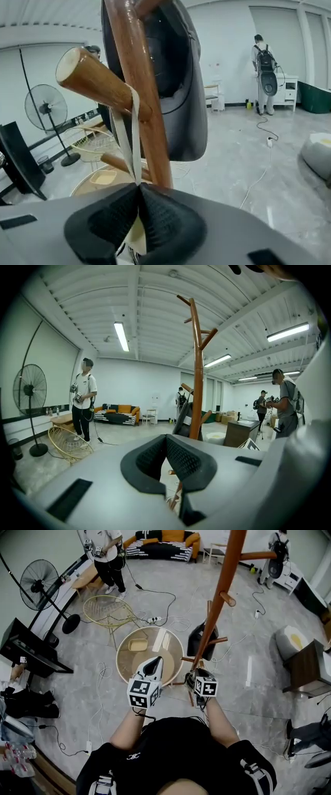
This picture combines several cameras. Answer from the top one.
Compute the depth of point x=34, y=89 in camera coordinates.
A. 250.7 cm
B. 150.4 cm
B.
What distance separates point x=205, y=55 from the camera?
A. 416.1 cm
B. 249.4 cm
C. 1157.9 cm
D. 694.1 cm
A.
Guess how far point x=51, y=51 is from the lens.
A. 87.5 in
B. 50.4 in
A.
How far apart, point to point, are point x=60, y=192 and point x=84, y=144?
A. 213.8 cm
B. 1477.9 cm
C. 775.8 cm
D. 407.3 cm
A.
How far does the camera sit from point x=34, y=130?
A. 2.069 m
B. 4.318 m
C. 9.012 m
A.
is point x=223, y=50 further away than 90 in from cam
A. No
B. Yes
B.
